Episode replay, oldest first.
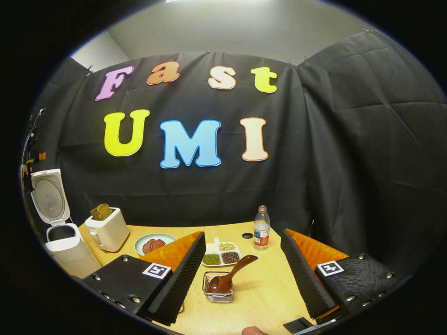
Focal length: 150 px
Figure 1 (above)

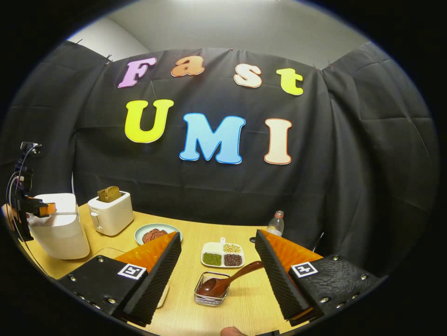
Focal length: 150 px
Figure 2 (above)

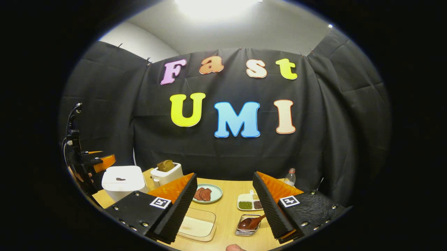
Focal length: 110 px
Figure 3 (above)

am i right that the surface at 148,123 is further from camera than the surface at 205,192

Yes

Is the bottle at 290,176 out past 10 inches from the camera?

Yes

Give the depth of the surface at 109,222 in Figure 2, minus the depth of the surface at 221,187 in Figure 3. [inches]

-7.8 inches

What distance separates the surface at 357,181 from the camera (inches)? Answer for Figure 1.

About 20.8 inches

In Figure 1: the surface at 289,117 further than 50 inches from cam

No

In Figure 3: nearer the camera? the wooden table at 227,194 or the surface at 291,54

The wooden table at 227,194

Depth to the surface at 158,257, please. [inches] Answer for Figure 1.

About 3.4 inches

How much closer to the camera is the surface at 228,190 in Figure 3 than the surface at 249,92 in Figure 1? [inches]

12.6 inches

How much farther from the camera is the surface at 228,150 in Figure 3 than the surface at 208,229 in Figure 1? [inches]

6.3 inches

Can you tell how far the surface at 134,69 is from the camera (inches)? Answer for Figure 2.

About 28.9 inches

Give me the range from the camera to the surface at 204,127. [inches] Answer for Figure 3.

About 35.1 inches

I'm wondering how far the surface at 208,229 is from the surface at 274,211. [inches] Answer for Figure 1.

About 17.7 inches

